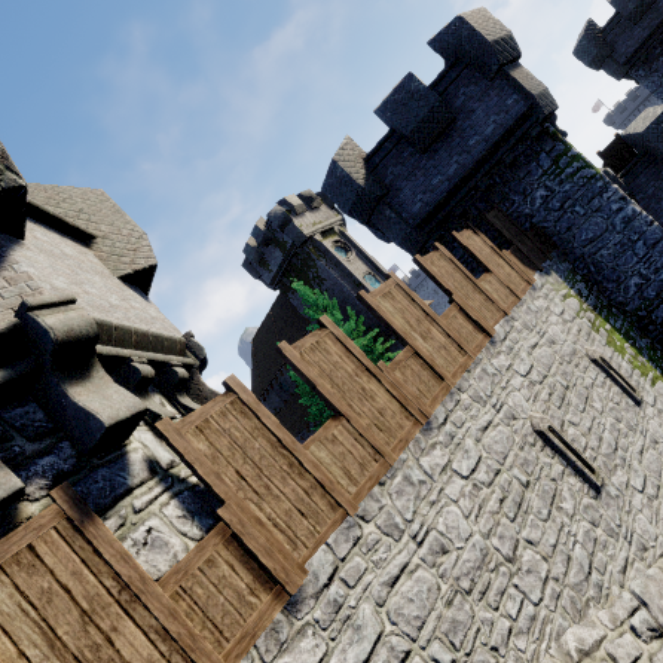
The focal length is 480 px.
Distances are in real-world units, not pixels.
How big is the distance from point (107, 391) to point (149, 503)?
1163 mm

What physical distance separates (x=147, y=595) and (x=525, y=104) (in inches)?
552

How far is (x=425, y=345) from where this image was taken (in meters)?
7.99

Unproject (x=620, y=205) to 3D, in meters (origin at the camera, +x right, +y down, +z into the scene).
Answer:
(8.24, -3.57, 12.66)

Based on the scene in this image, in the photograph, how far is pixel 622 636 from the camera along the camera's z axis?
19.7ft

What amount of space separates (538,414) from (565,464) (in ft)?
3.11

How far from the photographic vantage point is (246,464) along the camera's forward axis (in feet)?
17.8

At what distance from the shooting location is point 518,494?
6936 millimetres

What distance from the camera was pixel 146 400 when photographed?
5.96 metres

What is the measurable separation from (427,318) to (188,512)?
5.10 metres

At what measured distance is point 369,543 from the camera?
549 cm

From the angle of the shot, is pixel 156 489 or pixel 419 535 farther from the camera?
pixel 419 535

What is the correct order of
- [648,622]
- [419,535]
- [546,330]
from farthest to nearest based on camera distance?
[546,330] > [648,622] > [419,535]

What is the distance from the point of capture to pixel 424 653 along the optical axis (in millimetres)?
5024

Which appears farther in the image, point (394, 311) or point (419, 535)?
point (394, 311)

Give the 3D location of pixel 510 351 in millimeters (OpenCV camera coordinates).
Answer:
(3564, 392, 9066)

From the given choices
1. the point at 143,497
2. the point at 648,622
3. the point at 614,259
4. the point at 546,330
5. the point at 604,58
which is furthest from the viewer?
the point at 604,58

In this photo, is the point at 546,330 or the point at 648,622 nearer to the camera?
the point at 648,622

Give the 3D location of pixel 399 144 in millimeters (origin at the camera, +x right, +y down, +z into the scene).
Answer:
(2062, -5541, 13897)

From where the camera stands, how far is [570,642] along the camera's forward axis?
18.9 ft

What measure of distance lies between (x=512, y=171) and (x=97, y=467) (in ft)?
42.4

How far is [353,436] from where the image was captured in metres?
6.26

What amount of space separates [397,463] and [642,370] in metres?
8.54
